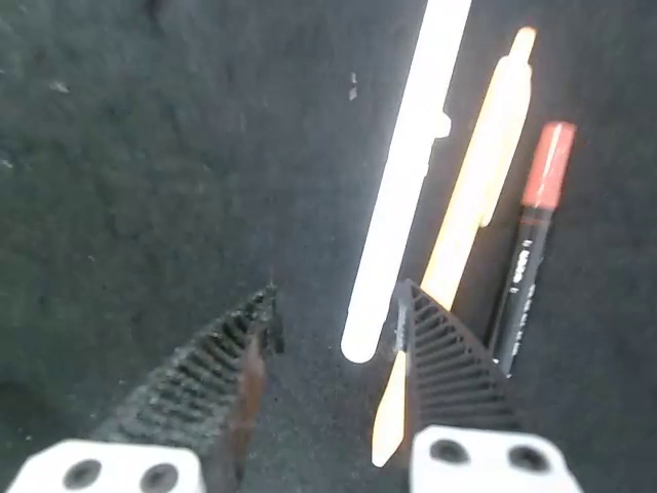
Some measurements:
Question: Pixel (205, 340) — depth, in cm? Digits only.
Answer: 10.5

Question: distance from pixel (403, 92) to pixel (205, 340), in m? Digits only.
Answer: 0.096

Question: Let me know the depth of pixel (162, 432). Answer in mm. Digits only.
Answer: 82

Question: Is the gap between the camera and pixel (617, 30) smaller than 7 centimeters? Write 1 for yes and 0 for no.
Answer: 0

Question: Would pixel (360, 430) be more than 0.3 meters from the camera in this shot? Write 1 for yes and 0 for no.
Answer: 0

